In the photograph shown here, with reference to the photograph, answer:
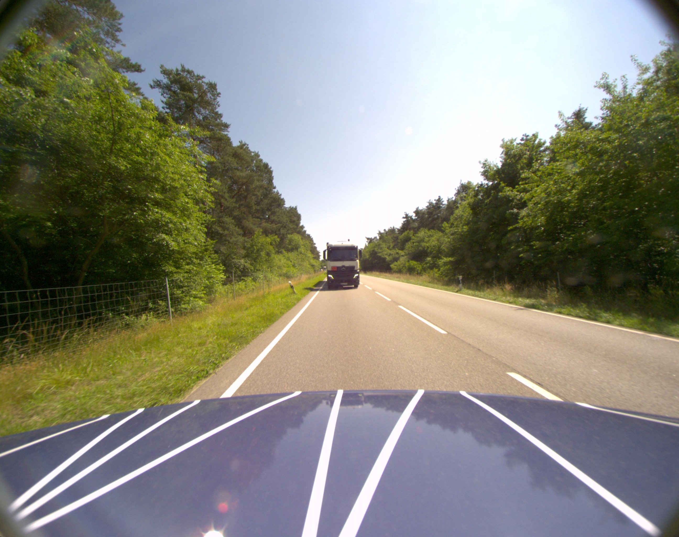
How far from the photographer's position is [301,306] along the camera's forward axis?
1062 centimetres

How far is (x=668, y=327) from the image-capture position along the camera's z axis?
6.32 metres

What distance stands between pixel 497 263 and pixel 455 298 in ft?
31.1

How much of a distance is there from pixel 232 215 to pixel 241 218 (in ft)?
7.84

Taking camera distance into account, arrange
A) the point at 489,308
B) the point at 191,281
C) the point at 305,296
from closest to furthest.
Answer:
the point at 489,308 < the point at 191,281 < the point at 305,296

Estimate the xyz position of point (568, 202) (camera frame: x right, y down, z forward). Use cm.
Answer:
(1103, -333, 1158)

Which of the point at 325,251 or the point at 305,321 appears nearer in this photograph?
the point at 305,321

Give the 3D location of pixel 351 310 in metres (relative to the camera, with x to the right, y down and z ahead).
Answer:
(0.41, 1.56, 9.47)

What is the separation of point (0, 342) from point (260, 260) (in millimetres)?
18810

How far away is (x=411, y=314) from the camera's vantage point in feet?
27.0

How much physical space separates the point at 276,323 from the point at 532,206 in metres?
16.6

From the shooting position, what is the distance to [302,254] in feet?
179

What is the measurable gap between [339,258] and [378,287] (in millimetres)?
3997

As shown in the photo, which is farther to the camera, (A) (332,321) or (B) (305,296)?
(B) (305,296)

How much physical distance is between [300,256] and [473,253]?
39264mm

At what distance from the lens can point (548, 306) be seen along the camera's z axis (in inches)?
334

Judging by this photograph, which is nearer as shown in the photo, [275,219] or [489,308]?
[489,308]

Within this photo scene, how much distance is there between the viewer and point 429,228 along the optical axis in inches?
2174

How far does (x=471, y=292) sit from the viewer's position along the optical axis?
44.9ft

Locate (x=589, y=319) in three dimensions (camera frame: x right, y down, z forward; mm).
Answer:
(6849, 1325, 6565)

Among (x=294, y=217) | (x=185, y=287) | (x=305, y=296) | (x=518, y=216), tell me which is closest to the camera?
(x=185, y=287)

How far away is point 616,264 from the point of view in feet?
40.2

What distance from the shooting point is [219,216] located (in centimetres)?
2257
